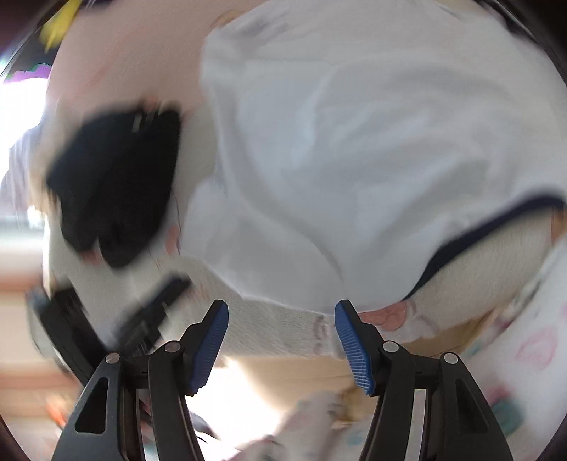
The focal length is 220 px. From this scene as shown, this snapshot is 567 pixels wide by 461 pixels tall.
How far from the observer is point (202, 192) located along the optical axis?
0.269 meters

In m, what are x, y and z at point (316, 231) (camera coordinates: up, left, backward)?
(0.011, -0.029, -0.182)

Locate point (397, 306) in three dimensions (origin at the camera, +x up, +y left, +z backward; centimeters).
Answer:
(-4.9, -9.0, -14.8)

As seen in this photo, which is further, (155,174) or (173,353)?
(155,174)

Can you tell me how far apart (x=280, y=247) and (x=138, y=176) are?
10.34 inches

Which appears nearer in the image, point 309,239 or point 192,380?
point 192,380

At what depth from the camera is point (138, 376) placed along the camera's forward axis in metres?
0.060

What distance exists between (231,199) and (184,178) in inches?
5.65

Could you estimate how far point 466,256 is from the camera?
0.381ft

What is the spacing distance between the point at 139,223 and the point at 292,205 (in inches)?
9.87

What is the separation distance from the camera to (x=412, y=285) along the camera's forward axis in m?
0.141

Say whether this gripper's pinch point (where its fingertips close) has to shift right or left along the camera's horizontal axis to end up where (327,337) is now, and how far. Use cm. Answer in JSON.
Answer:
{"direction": "right", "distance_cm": 4.1}

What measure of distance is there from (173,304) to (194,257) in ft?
0.340

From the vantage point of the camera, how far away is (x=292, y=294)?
19.2cm

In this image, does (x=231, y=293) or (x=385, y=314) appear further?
(x=231, y=293)

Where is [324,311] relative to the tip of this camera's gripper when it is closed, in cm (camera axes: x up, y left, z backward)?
(-2.0, -3.5, -4.8)

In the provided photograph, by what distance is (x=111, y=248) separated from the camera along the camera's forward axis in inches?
11.63

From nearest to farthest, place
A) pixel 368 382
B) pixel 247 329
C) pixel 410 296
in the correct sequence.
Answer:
pixel 368 382 → pixel 410 296 → pixel 247 329

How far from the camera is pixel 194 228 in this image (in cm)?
28.2

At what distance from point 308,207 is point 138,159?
28.3 centimetres

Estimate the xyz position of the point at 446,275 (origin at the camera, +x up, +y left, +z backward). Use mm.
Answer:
(-23, -121, -126)

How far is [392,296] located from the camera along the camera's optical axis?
0.149 meters

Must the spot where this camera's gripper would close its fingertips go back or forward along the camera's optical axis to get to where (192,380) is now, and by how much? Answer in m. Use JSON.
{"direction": "back", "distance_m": 0.065}

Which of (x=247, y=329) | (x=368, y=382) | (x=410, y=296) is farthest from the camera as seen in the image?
(x=247, y=329)

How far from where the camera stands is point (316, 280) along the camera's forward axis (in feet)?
0.597

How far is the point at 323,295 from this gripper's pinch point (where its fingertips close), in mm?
60

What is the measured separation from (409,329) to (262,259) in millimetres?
146
